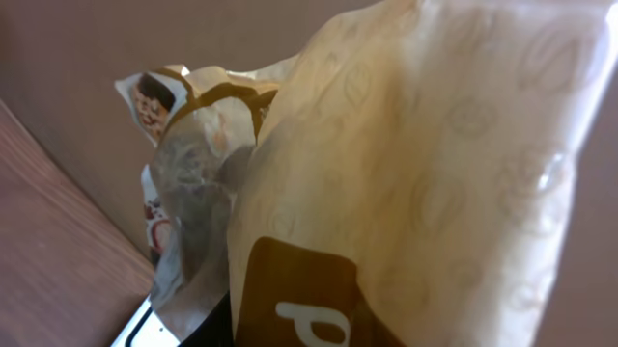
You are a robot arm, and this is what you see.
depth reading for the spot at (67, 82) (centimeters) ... 42
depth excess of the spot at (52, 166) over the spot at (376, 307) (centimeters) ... 39
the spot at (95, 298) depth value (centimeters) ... 39
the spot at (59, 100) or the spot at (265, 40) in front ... spot at (265, 40)
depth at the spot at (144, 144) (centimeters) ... 41
